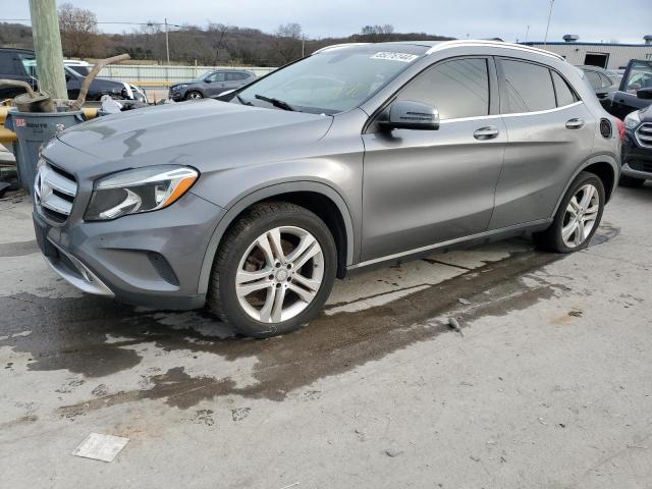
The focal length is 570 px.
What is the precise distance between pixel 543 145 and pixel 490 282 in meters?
1.13

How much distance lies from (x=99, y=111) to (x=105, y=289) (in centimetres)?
438

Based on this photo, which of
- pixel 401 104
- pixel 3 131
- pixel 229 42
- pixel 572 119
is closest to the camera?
pixel 401 104

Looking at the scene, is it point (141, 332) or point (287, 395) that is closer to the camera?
point (287, 395)

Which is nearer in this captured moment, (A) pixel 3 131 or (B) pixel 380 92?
(B) pixel 380 92

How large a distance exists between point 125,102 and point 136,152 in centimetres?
547

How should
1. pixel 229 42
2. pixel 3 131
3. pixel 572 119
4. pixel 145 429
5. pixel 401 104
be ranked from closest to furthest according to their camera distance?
pixel 145 429 < pixel 401 104 < pixel 572 119 < pixel 3 131 < pixel 229 42

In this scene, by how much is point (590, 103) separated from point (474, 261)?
65.3 inches

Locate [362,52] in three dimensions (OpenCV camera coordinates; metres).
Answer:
(0.26, -1.39, 4.16)

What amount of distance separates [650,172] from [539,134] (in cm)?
454

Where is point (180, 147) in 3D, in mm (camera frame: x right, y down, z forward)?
(-739, -495, 2918)

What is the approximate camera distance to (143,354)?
313 centimetres

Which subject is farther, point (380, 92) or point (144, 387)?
point (380, 92)

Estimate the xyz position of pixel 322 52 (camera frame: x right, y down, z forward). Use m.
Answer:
(-0.03, -1.53, 4.55)

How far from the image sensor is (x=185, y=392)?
2.79 m

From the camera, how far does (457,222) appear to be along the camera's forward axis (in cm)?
395

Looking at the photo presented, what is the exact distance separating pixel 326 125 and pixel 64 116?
3701 mm

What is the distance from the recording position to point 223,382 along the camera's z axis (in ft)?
9.45

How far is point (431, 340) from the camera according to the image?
3422 mm

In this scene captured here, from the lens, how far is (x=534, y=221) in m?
4.61

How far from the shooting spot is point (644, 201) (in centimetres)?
770

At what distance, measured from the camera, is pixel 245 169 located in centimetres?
292

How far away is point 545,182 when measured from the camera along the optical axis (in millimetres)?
4504
